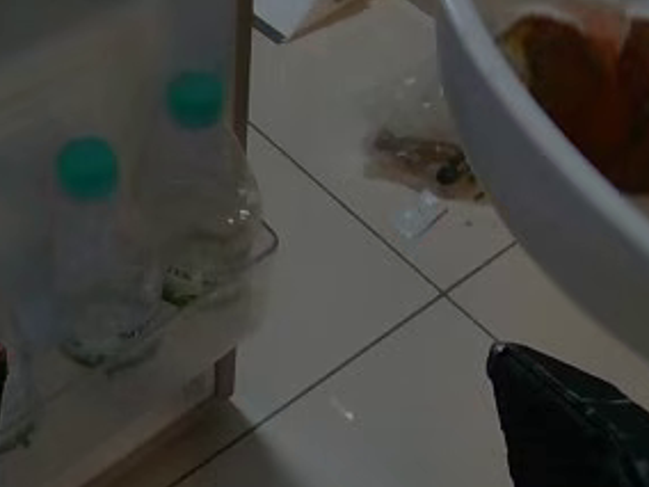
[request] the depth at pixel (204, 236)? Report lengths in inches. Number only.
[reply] 19.3
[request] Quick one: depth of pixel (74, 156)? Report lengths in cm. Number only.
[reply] 41.1
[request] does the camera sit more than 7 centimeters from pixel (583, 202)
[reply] yes
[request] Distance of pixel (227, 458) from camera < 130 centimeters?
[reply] yes
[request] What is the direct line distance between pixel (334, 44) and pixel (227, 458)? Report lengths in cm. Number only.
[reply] 46.4
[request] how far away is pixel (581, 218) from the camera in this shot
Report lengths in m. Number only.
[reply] 0.135
